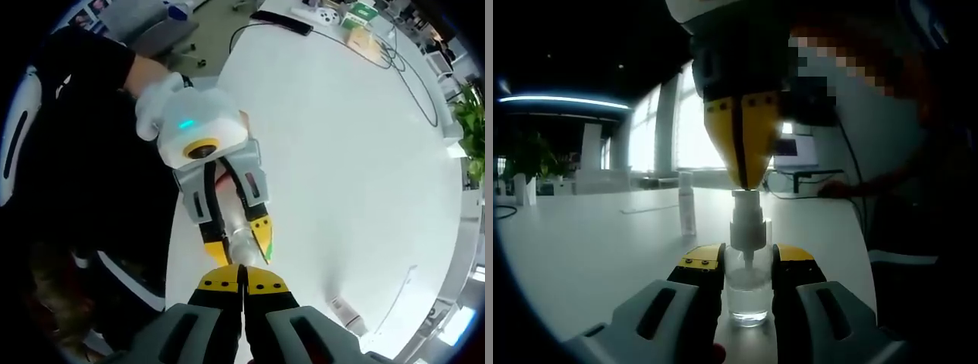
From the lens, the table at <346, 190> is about 233 mm away.
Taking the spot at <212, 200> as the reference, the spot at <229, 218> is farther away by 64 mm.
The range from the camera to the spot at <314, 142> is 240 mm.
